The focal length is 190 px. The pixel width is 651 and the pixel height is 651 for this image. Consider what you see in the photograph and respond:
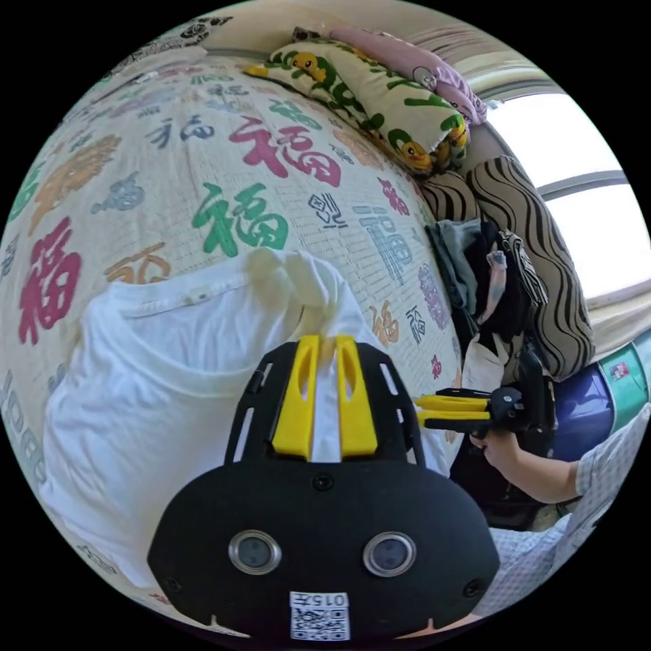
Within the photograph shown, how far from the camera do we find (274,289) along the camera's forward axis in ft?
0.512

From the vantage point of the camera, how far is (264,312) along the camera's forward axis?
0.487 feet

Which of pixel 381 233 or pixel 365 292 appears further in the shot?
pixel 381 233

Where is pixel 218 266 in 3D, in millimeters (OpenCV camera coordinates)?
(-86, -52, 130)

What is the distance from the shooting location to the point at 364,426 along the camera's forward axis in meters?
0.067

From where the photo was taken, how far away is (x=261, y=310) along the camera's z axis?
14.7 cm

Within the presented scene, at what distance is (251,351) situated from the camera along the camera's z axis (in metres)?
0.138

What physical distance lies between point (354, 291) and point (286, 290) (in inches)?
3.29

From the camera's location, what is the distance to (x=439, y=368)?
315mm

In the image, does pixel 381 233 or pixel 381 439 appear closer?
pixel 381 439

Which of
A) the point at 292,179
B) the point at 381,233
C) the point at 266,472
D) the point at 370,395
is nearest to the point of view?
the point at 266,472

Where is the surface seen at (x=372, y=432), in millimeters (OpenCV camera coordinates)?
(17, 37, 65)

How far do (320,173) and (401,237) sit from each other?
0.188 meters

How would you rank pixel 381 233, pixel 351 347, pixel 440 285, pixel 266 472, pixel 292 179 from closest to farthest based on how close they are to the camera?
pixel 266 472, pixel 351 347, pixel 292 179, pixel 381 233, pixel 440 285

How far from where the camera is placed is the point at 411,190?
464mm

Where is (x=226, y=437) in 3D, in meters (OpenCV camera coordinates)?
(-0.074, 0.076, 0.115)

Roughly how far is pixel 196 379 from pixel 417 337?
11.33 inches

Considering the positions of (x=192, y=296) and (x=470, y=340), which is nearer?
(x=192, y=296)

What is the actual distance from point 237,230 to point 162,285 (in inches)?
3.06

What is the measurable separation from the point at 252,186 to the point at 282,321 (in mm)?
150

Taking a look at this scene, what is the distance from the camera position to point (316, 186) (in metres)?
0.209

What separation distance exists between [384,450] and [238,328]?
4.88 inches

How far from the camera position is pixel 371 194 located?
295 millimetres
